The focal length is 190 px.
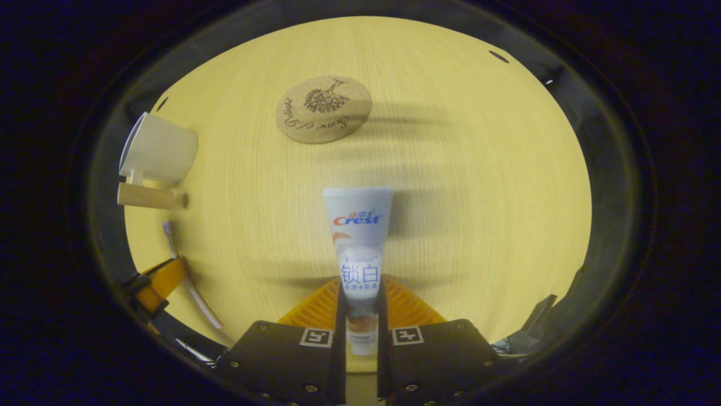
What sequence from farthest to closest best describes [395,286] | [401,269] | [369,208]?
[401,269] > [395,286] > [369,208]

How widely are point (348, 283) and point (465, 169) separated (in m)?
0.144

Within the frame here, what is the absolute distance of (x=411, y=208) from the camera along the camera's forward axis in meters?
0.145

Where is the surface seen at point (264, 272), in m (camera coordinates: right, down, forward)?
(-0.087, 0.056, 0.157)

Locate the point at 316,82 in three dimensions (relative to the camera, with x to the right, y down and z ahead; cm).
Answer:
(-4.3, -17.2, 14.7)

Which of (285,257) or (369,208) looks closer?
(369,208)

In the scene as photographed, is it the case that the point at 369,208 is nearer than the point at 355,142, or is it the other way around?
the point at 369,208

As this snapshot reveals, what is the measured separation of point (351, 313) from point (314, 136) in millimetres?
168

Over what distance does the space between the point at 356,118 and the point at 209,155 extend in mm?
180

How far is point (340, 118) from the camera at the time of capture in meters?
0.145

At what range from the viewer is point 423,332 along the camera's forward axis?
0.214 ft

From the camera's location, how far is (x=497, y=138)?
5.27 inches

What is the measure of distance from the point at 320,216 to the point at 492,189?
6.29 inches

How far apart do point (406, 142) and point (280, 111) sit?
0.133 metres

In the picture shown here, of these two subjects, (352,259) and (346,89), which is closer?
(352,259)

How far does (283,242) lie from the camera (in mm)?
155

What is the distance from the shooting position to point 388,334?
0.069 m

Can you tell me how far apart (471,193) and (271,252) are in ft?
0.621

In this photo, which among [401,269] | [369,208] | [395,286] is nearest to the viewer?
[369,208]

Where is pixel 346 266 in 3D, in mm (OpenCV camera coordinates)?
(-5, 31, 108)

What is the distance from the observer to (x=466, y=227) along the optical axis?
0.140 meters

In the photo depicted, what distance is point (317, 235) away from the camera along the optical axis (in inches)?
5.97

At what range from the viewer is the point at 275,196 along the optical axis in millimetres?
154
